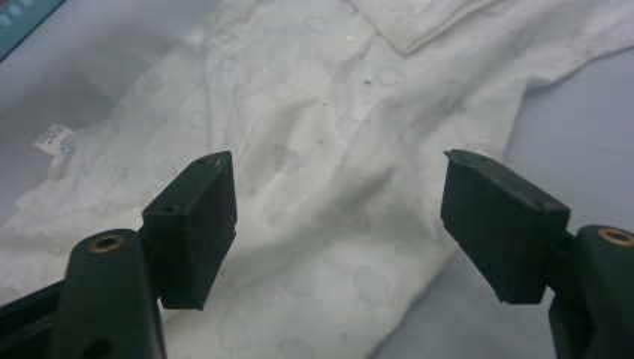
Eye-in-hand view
Operator: Give me the range from the camera to the point at (301, 220). Round it. Reply in plain English.
Robot: The camera is separated from the point at (301, 220) by 5 inches.
Operator: Does the point at (287, 195) or the point at (105, 21) sit farther from the camera? Reply in plain English.
Robot: Of the two, the point at (287, 195) and the point at (105, 21), the farther is the point at (105, 21).
Operator: How far away does the point at (247, 20) sit from the point where this was shot? Round it. Reply in plain English.
Robot: The camera sees the point at (247, 20) at a depth of 9 inches.
Operator: What distance is the point at (589, 207) from the camera at? Round it. Reply in plain English.
Robot: The camera is separated from the point at (589, 207) by 5 inches.
Operator: Which is closer: the point at (26, 84), the point at (263, 132)? Reply in plain English.
Robot: Between the point at (26, 84) and the point at (263, 132), the one that comes first in depth is the point at (263, 132).
Operator: Measure how far the point at (26, 84) and the point at (301, 220) are from each other. Round it. Reply in plain English.
Robot: The real-world distance between the point at (26, 84) and the point at (301, 220) is approximately 14 inches.
